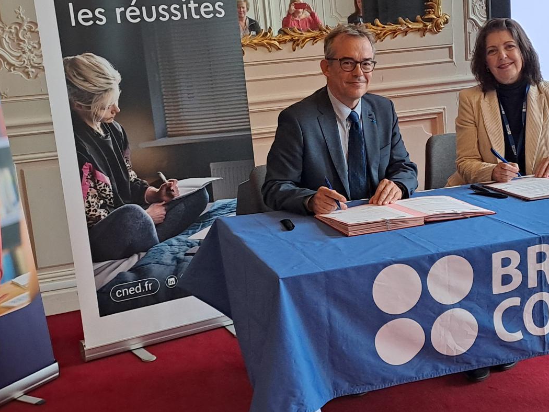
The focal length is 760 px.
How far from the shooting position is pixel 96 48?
120 inches

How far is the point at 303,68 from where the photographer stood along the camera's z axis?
3.83m

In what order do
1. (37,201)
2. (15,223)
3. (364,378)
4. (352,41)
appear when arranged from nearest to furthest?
(364,378), (352,41), (15,223), (37,201)

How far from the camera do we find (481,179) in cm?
266

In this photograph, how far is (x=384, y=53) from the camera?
3932mm

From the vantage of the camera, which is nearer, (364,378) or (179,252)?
(364,378)

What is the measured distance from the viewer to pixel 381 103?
260cm

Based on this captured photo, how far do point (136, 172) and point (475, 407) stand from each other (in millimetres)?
1649

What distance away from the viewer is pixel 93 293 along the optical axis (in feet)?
10.5

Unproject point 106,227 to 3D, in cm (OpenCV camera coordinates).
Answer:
(-68, 8, 318)

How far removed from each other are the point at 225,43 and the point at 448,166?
1.08m

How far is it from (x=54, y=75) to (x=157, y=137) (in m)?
0.46

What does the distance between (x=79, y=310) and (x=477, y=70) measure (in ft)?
7.23

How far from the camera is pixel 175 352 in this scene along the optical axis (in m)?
3.27

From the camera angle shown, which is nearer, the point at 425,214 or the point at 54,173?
the point at 425,214

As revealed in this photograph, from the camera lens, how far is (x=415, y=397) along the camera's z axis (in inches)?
101

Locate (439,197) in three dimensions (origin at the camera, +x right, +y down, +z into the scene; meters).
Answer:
(0.51, -0.02, 2.28)

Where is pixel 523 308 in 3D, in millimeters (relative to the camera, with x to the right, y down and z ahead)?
(629, 261, 1869)

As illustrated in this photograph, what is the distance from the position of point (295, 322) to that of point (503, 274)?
53 cm

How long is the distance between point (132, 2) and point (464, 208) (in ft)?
5.53

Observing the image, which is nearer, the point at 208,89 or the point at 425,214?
the point at 425,214

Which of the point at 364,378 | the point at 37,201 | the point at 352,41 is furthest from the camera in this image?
the point at 37,201

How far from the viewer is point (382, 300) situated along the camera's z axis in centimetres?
177
